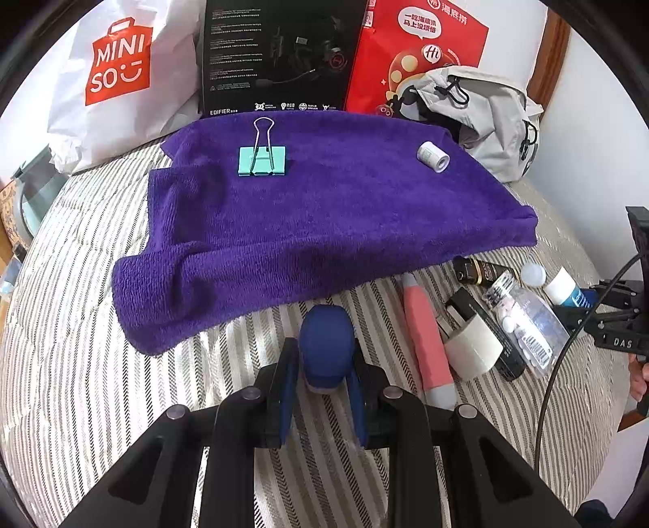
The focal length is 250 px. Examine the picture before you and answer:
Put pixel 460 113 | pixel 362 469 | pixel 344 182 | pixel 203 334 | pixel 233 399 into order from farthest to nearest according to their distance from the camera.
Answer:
1. pixel 460 113
2. pixel 344 182
3. pixel 203 334
4. pixel 362 469
5. pixel 233 399

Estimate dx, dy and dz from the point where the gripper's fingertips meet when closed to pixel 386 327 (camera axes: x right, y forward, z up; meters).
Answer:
(0.039, 0.012, 0.008)

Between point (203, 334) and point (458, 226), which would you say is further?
point (458, 226)

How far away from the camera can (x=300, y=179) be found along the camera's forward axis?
0.205 meters

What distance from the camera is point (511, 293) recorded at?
139 mm

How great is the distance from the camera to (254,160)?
7.68 inches

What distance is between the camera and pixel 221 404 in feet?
0.227

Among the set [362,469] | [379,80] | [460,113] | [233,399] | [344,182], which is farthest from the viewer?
[379,80]

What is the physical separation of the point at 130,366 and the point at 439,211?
27.1 cm

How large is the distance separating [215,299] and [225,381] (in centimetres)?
4.2

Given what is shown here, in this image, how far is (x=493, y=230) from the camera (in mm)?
164

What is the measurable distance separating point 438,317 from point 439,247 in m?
0.047

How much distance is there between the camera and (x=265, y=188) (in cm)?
19.2

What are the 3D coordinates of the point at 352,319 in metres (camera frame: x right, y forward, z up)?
(0.019, 0.142, -0.022)

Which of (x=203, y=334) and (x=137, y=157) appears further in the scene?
(x=137, y=157)

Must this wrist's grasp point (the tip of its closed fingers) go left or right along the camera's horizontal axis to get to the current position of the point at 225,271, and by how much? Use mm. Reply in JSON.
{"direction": "left", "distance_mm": 44}

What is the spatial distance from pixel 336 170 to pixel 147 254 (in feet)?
0.607

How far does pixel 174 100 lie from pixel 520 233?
0.429m

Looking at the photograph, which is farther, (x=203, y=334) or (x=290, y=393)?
(x=203, y=334)

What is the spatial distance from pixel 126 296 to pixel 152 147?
0.272 meters

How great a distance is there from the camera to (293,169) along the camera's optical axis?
0.213 metres

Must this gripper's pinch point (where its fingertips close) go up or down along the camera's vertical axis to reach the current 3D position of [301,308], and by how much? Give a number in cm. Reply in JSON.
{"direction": "up", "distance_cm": 2.0}

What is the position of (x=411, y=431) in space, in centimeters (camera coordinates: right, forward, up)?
(2.6, 5.8, -4.3)

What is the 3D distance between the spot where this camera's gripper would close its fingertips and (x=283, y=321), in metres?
0.025

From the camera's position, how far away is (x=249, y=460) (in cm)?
5.1

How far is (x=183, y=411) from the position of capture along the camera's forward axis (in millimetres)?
65

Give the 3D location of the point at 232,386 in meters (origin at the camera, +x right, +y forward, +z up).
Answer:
(-0.044, 0.111, -0.052)
